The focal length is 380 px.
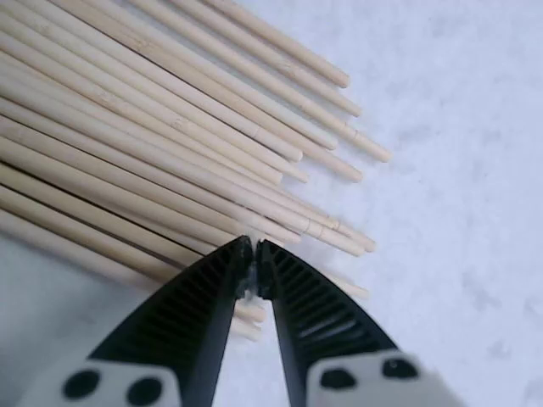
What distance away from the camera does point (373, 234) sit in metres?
0.161

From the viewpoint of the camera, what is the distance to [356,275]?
0.522 feet

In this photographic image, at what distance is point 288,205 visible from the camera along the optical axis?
14.6cm

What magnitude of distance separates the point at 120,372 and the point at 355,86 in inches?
5.38

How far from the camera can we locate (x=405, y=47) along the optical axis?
0.173 metres

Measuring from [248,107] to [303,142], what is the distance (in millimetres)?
25

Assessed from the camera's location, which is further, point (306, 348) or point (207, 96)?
point (207, 96)

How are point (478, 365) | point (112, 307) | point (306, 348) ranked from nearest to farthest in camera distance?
point (306, 348)
point (112, 307)
point (478, 365)

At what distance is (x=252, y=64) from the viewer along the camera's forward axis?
147 millimetres

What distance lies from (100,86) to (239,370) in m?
0.109

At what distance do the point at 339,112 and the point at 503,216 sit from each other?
0.314ft

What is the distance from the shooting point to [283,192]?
0.480ft

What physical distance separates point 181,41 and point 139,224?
0.069 m

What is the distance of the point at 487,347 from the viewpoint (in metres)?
0.177

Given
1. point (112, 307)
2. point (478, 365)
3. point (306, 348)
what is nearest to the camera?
point (306, 348)

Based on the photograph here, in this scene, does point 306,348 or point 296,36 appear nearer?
point 306,348

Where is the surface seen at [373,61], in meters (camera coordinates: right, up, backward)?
(0.041, 0.062, -0.167)

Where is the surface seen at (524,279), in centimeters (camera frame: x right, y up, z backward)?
(11.9, -3.7, -18.6)

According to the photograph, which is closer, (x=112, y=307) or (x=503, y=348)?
(x=112, y=307)

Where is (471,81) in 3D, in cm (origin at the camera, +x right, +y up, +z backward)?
(9.2, 5.8, -18.3)

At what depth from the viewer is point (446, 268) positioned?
0.172m

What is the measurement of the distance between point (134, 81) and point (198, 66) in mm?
23

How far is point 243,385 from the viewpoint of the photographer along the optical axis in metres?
0.136
